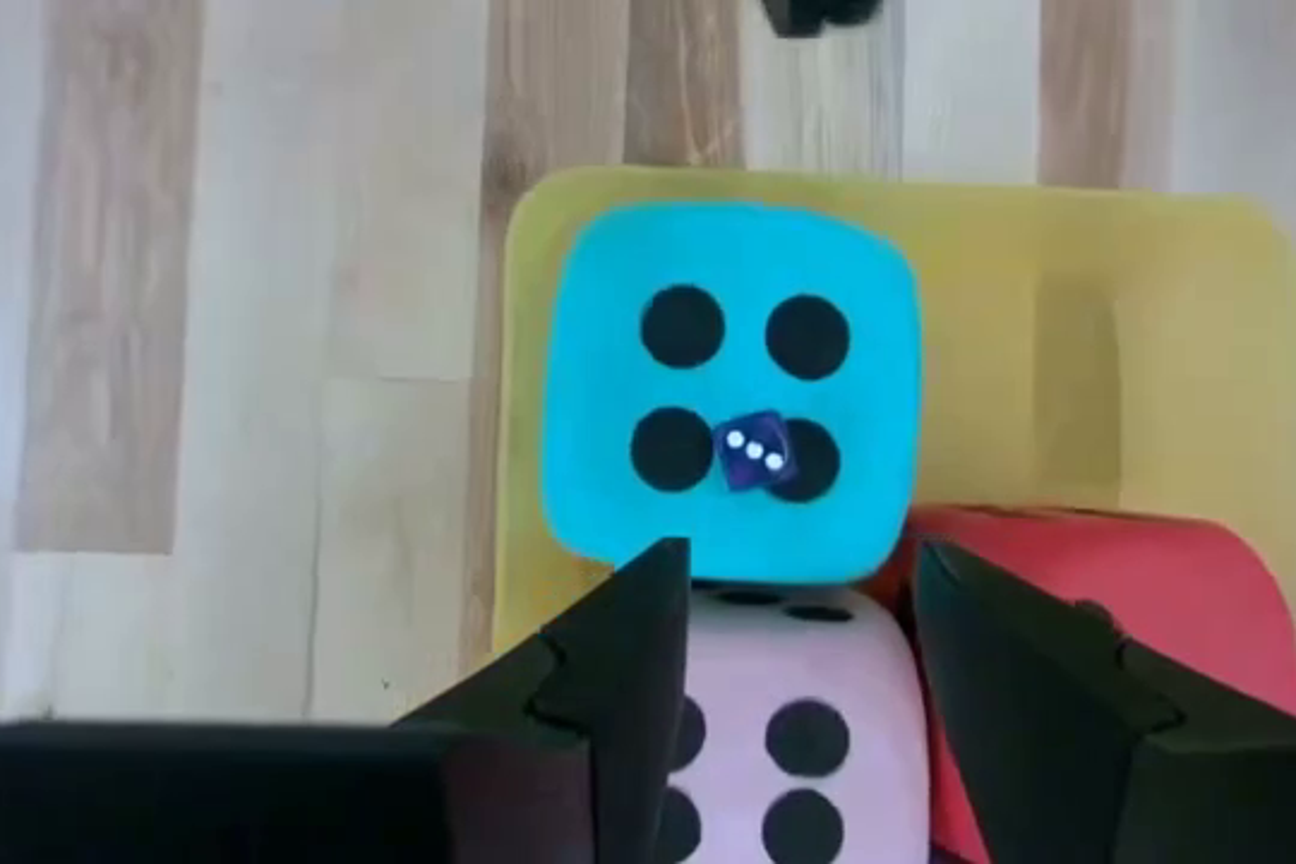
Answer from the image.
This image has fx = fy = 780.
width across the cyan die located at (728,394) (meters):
0.08
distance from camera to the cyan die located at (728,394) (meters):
0.16
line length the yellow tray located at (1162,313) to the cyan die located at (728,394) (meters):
0.17
